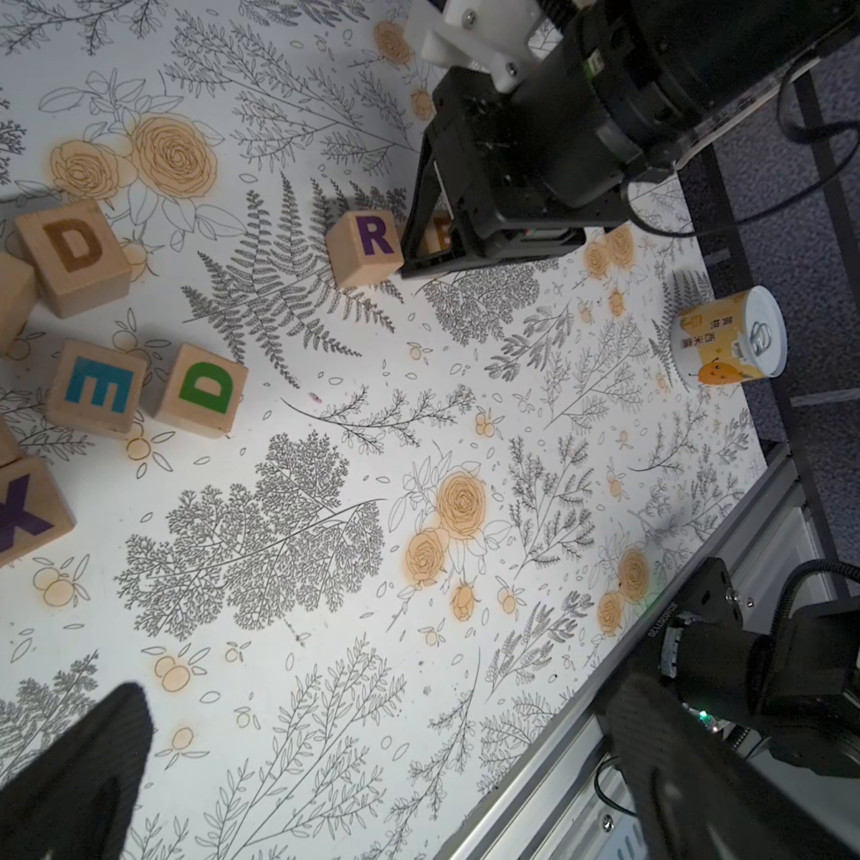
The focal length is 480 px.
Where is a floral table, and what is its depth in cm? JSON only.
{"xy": [353, 520], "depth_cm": 26.7}
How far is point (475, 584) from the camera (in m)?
0.304
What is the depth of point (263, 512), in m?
0.242
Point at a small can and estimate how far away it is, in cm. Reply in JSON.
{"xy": [729, 339], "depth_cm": 40.9}
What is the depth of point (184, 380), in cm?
20.1
